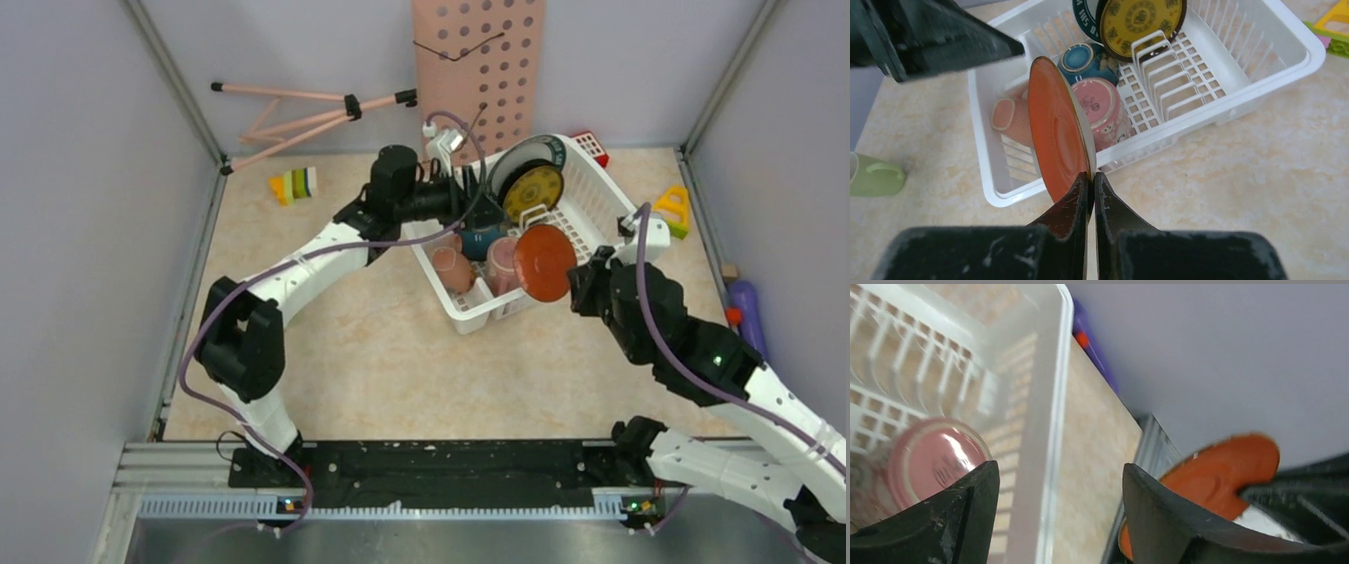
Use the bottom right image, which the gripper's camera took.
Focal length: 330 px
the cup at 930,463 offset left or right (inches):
left by 3.7
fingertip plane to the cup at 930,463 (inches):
2.1
